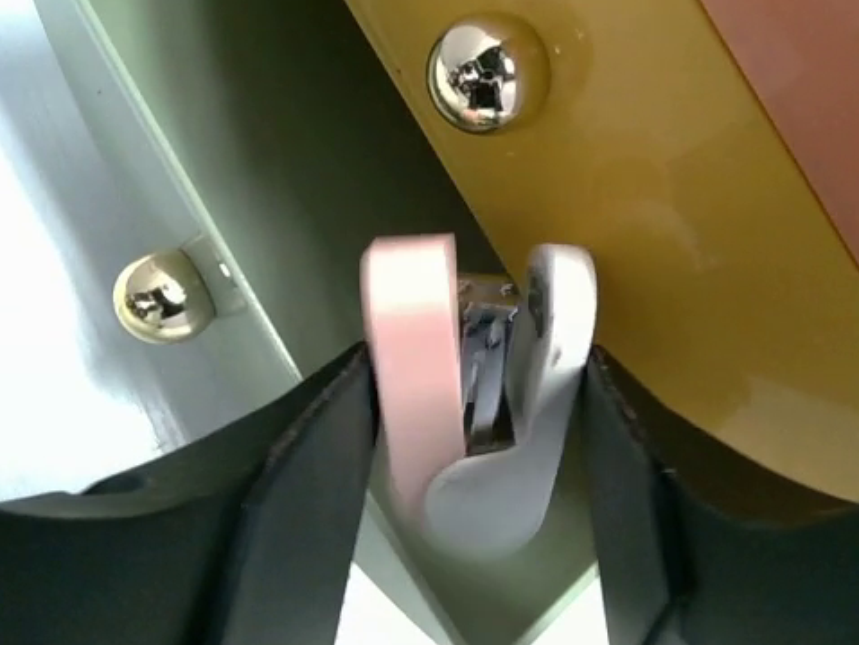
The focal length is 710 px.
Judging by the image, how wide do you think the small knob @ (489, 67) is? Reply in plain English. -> The small knob @ (489, 67) measures 0.9 inches across.
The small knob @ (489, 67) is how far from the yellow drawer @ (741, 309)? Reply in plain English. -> In the real scene, the yellow drawer @ (741, 309) and the small knob @ (489, 67) are separated by 2.4 inches, point to point.
